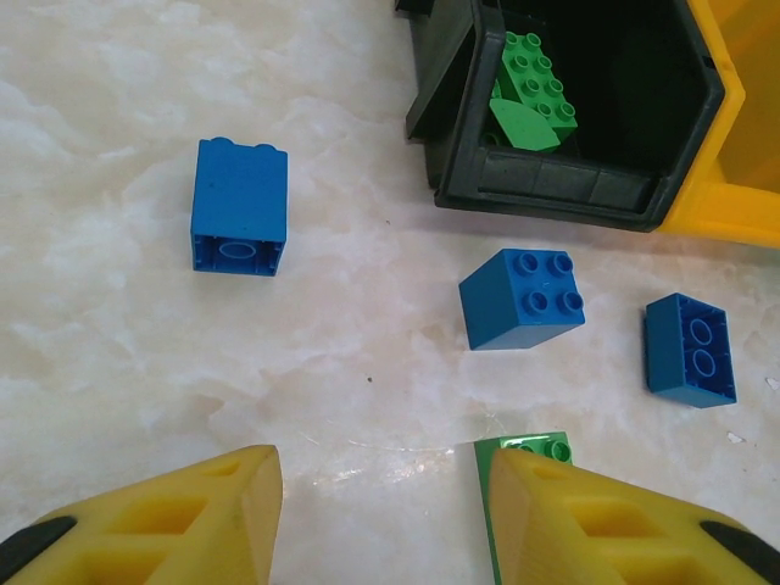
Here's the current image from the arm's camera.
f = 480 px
### If a vertical crop line were drawn between the green brick located at column 527, row 79 and the tall blue brick located at column 686, row 329, which side, right or left, should you keep to retain the green brick located at column 527, row 79?
left

### Looking from the camera, on which side of the green brick located at column 527, row 79 would you find the tall blue brick located at column 686, row 329, right or left?
right

### Sweeping upward from the bottom border of the picture, would the green brick located at column 527, row 79 be reached before the tall blue brick located at column 686, row 329?
no

### If this image loads line by line from the bottom up, which of the tall blue brick located at column 686, row 329 or the green brick located at column 527, row 79 appears on screen first?
the tall blue brick

### If someone blew on the black container located at column 631, row 61 from the side facing away from the middle of the photo, which way would it drift in the image, left or right?
left

